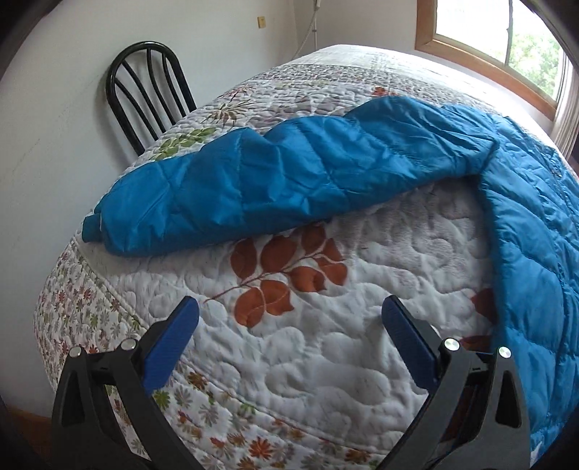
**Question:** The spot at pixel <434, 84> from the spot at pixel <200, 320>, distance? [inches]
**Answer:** approximately 25 inches

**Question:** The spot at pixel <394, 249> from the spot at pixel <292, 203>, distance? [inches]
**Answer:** approximately 3 inches

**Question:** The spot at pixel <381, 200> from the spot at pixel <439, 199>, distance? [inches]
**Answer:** approximately 3 inches

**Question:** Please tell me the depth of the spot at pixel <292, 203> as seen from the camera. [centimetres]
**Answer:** approximately 14 centimetres

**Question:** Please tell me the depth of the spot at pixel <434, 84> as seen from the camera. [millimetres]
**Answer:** approximately 361 millimetres

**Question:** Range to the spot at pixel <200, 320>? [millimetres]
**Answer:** approximately 124 millimetres

